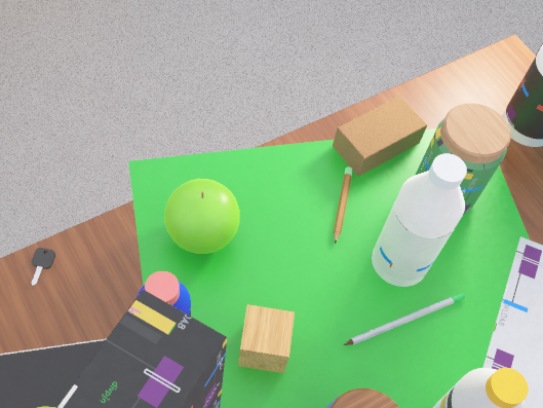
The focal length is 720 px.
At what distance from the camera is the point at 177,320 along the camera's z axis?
41.3cm

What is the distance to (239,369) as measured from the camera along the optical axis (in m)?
0.706

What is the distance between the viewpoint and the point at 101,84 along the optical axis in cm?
177.0

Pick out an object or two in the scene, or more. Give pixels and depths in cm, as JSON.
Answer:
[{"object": "pencil", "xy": [405, 319], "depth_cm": 74.5}, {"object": "key", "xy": [42, 262], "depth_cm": 74.4}]

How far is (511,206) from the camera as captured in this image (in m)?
0.841

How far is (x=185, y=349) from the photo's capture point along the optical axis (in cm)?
40.4

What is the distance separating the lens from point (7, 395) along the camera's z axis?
66.2cm

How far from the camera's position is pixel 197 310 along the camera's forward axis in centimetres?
73.5

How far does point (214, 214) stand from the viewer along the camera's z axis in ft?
2.358

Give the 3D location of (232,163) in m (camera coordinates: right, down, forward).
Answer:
(-0.045, -0.046, 0.837)

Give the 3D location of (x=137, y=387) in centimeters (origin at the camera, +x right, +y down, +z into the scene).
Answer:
(-7.4, 10.1, 39.0)
